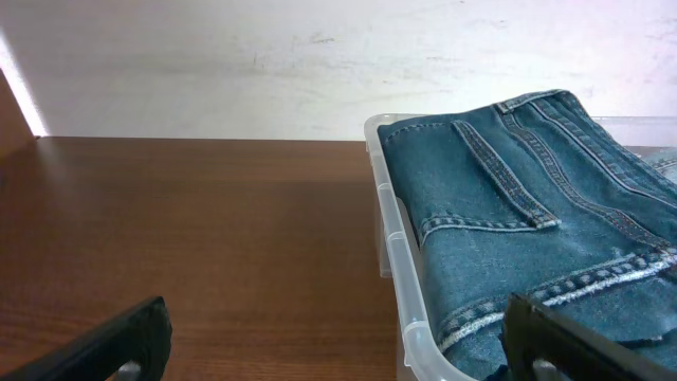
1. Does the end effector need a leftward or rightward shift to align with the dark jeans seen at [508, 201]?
right
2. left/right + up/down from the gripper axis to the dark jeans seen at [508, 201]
right 111 millimeters / down 32 millimeters
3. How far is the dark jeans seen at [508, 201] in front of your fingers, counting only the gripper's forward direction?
around 128 millimeters
